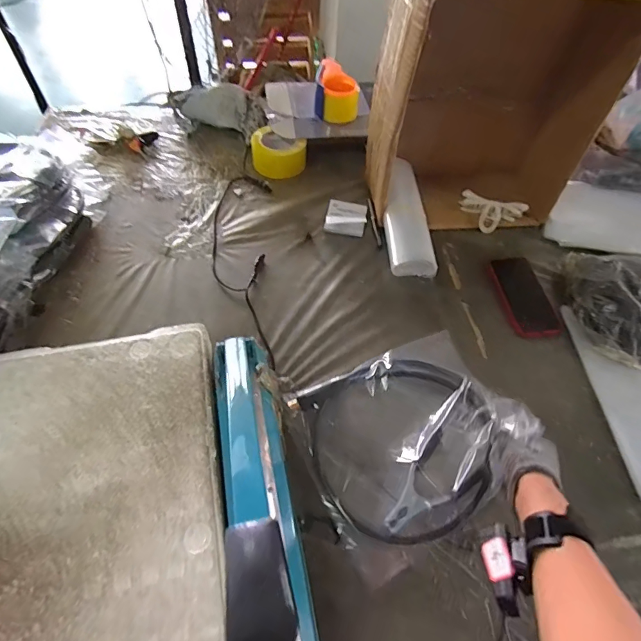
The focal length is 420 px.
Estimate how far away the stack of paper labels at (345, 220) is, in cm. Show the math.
Edge pixels: (325, 214), (367, 222)
True size ≈ 8.3 cm
Size in pixels = √((367 − 325)² + (222 − 214)²) = 43 px
Distance from the camera = focal length × true size / size in pixels = 420 × 8.3 / 43 = 81.1 cm
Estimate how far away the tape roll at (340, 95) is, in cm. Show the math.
Edge pixels: (332, 58), (332, 124)
True size ≈ 14.5 cm
Size in pixels = 124 − 58 = 66 px
Distance from the camera = focal length × true size / size in pixels = 420 × 14.5 / 66 = 92.3 cm
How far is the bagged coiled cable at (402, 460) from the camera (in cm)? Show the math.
Edge pixels: (301, 390), (388, 581)
True size ≈ 28.2 cm
Size in pixels = √((388 − 301)² + (581 − 390)²) = 210 px
Distance from the camera = focal length × true size / size in pixels = 420 × 28.2 / 210 = 56.4 cm
